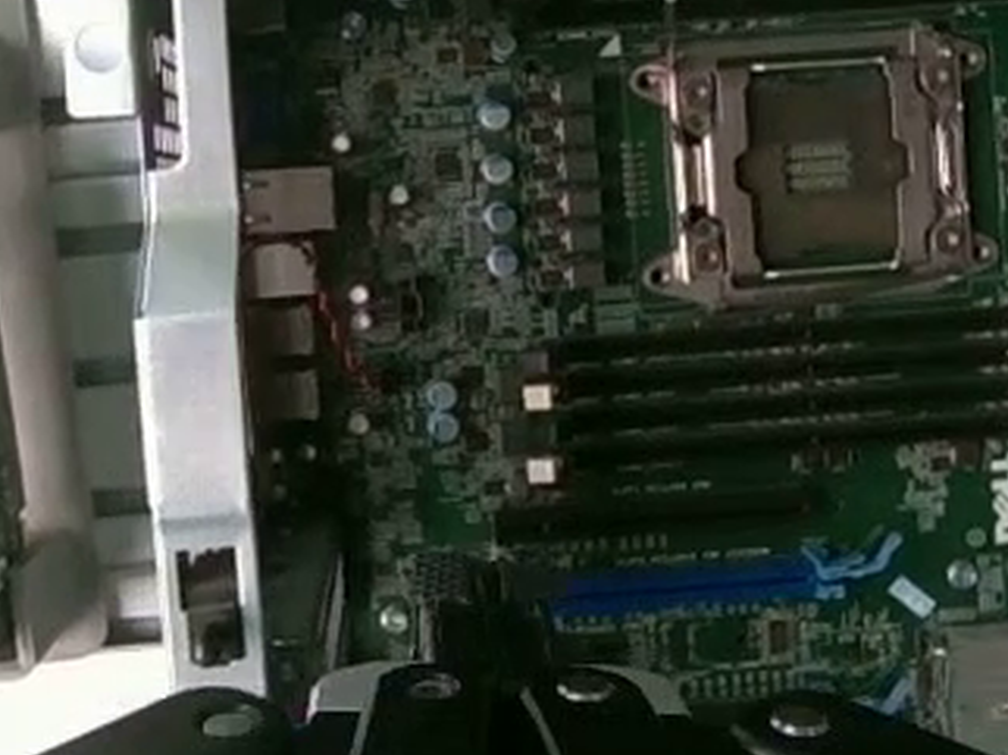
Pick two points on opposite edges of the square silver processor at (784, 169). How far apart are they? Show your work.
True span: about 8.5 cm
Endpoints: (671, 177), (964, 157)
Apparent span = sqrt((964 - 671)^2 + (177 - 157)^2) = 294 px
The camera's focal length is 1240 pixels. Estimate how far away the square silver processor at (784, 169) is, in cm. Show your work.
Distance from the camera = focal length * true span / apparent span = 1240 * 8.5 / 294 = 35.9 cm
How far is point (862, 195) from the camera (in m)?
0.351
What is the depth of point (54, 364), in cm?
36.6
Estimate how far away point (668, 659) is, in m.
0.355
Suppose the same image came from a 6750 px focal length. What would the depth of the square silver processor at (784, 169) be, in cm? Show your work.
Distance from the camera = focal length * true span / apparent span = 6750 * 8.5 / 294 = 195.2 cm
